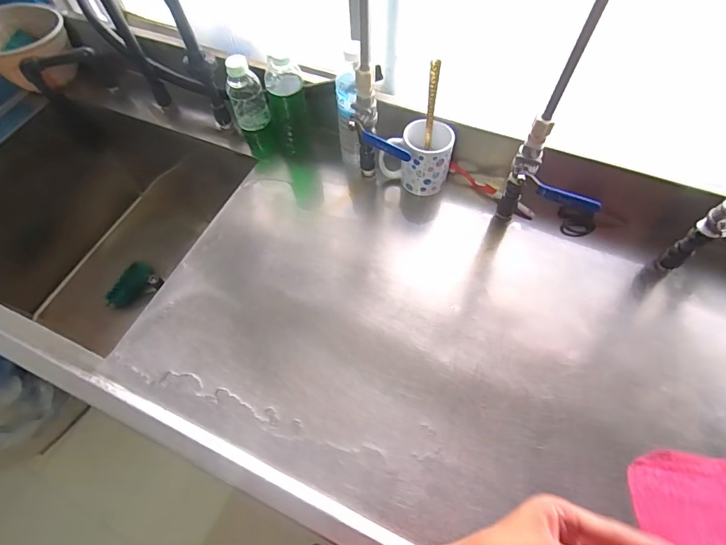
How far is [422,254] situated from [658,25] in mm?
508

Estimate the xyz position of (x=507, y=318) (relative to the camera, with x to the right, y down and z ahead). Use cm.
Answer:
(21.3, 6.8, 60.0)

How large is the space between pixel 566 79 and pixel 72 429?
5.360 ft

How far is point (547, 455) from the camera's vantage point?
515 millimetres

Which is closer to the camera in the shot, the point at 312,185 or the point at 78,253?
the point at 312,185

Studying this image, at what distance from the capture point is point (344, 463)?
0.52 meters

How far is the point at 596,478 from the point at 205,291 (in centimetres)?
59.1

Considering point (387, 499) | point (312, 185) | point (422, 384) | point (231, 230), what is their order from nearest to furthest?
point (387, 499)
point (422, 384)
point (231, 230)
point (312, 185)

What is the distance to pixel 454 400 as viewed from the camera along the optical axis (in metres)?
0.55

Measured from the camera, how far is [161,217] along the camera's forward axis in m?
1.14

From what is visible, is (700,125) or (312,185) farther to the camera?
(312,185)

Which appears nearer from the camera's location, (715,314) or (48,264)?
(715,314)

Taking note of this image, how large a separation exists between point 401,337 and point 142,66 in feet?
2.31

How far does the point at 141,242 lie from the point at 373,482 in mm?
936

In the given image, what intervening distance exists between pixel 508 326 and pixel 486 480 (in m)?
0.21

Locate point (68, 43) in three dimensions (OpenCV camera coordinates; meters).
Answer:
(-0.618, -0.479, 0.852)

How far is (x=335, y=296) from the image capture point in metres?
0.63

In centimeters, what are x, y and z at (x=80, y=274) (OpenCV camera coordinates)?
(-72.2, 0.6, 103.8)

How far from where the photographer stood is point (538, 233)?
2.174 feet

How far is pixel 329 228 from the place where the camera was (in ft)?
3.10

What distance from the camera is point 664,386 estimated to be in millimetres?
543

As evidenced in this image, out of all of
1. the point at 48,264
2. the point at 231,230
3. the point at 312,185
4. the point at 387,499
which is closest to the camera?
the point at 387,499

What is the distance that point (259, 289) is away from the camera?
640 millimetres
